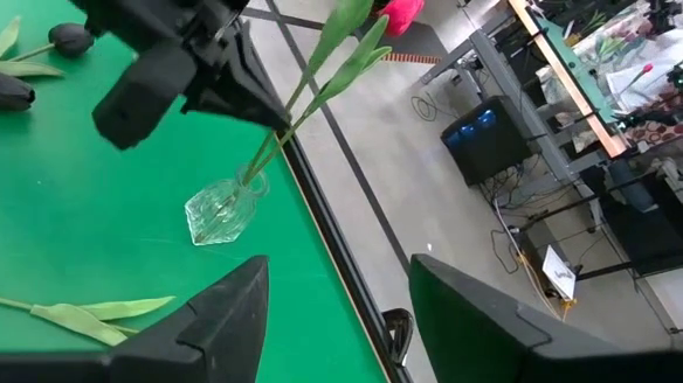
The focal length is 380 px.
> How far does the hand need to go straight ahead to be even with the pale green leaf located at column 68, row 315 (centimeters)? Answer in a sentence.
Depth-wise, along the approach, the pale green leaf located at column 68, row 315 lies in front of the fingers by 18.1 centimeters.
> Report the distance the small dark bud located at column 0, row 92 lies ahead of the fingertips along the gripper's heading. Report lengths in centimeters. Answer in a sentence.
Moving straight along its axis, the tool tip reaches the level of the small dark bud located at column 0, row 92 after 26.8 centimeters.
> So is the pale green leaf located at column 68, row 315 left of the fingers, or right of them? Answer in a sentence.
The pale green leaf located at column 68, row 315 is positioned to the gripper's left.
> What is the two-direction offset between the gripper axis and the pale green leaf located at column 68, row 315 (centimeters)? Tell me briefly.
Move the gripper 22.2 centimeters left and 15.0 centimeters down.
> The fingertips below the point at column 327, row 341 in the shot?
No.
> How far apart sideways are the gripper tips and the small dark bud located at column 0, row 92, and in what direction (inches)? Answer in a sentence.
Lining my fingers up with the small dark bud located at column 0, row 92 takes a sideways move of 11.7 inches left.
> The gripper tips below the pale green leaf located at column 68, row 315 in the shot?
No.
